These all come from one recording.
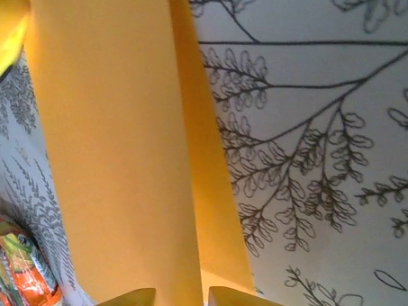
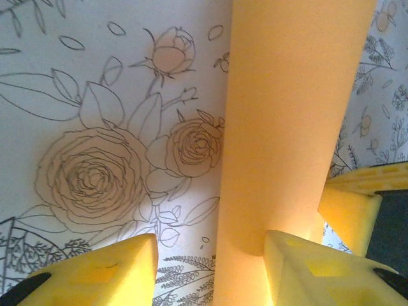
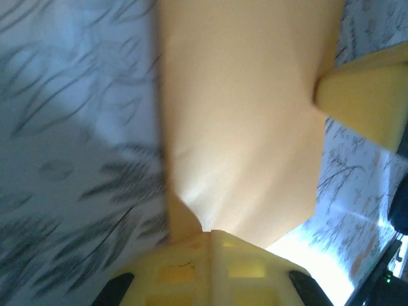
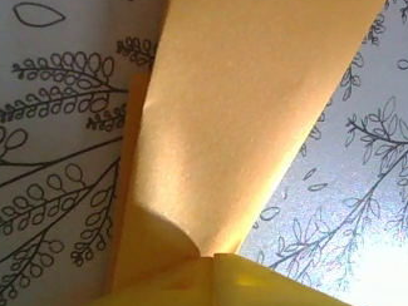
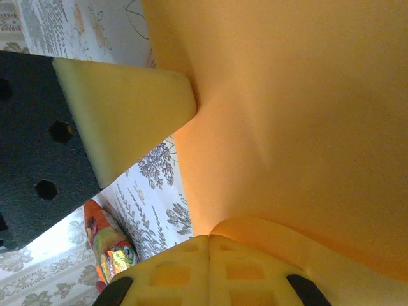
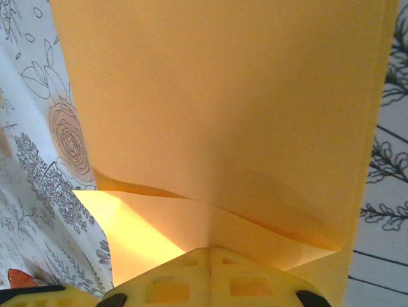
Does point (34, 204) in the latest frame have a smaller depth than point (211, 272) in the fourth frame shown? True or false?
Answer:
false
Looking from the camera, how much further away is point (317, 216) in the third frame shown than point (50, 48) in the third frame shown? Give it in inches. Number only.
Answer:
4.5
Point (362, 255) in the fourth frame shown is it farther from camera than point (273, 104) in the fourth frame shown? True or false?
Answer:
true
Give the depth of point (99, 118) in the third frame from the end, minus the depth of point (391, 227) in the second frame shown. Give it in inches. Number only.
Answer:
-1.3
